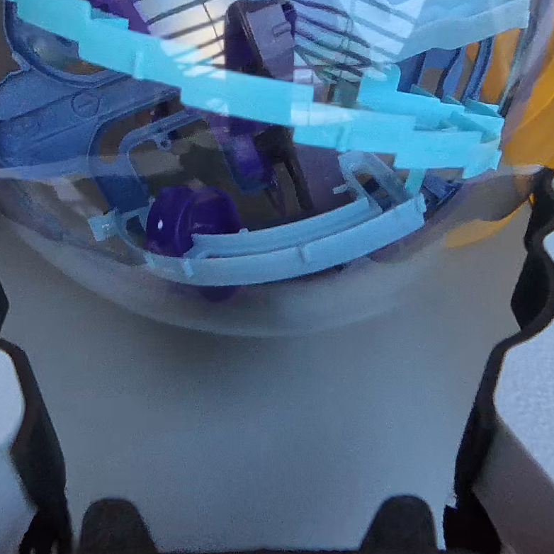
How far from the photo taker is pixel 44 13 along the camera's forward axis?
94 mm

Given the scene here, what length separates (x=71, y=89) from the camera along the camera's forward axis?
105 mm

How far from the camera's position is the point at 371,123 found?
0.093 meters

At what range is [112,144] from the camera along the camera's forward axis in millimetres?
106

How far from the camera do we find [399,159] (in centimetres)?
9.7

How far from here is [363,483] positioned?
0.616 feet
